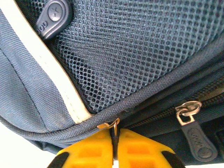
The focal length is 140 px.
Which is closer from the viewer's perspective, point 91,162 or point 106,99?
point 91,162

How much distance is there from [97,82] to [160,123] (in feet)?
0.19

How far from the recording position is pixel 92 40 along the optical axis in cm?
8.2

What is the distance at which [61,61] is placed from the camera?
0.09 m

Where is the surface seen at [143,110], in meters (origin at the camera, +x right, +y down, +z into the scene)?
(0.021, 0.019, 0.096)

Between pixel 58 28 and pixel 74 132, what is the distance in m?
0.07

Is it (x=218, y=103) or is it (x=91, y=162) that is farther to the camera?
(x=218, y=103)

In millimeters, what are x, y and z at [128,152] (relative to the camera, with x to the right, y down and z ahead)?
(7, 32, 62)

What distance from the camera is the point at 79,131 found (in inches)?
3.38

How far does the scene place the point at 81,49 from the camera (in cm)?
8.5

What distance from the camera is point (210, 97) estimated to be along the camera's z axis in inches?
3.40

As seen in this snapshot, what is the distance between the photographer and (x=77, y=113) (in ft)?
0.28

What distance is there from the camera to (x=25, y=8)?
88mm

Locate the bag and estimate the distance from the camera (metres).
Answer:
(31,98), 0.099 metres

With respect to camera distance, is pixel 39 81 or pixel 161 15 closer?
pixel 161 15

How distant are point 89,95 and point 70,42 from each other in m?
0.04

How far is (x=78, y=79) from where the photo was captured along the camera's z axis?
85 mm

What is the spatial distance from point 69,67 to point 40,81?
2.6 cm
